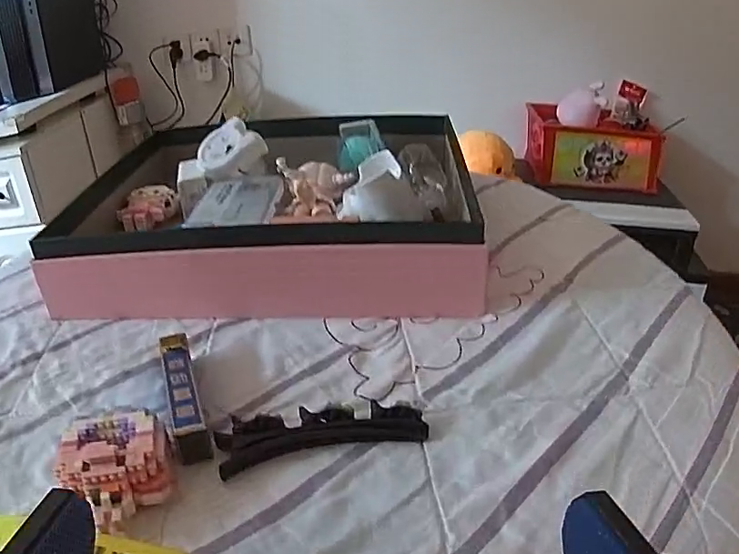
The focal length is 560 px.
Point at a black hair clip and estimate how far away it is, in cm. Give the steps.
Pixel: (322, 429)
Edges: (215, 450), (420, 410)
Size in pixels = √((420 − 215)² + (450 − 410)²) = 209 px
Physical size ≈ 9.2 cm
Depth = focal length × physical size / size in pixels = 560 × 9.2 / 209 = 24.7 cm
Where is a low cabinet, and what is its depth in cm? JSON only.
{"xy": [654, 211], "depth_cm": 112.1}
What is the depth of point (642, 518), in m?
0.189
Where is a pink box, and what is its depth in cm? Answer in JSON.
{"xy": [258, 272], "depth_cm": 31.1}
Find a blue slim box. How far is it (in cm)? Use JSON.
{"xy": [183, 397], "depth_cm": 25.0}
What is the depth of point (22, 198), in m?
1.087
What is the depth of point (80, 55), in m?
1.223
